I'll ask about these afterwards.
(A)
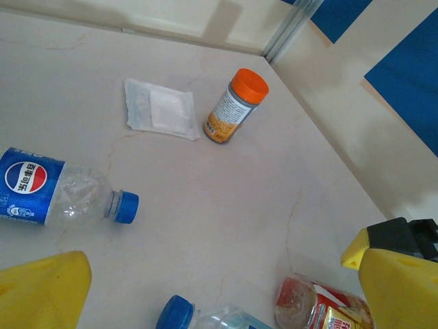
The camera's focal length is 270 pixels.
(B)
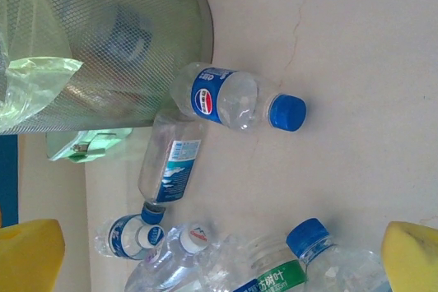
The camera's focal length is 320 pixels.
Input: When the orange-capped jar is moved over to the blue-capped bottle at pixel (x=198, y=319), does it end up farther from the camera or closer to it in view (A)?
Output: closer
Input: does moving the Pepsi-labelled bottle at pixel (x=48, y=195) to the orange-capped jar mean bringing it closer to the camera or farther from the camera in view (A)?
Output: farther
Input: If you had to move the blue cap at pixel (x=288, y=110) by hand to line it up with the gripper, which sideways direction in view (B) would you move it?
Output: left
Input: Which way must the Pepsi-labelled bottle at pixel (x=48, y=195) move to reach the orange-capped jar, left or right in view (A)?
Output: right
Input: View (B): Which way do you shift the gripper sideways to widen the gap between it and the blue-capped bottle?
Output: left
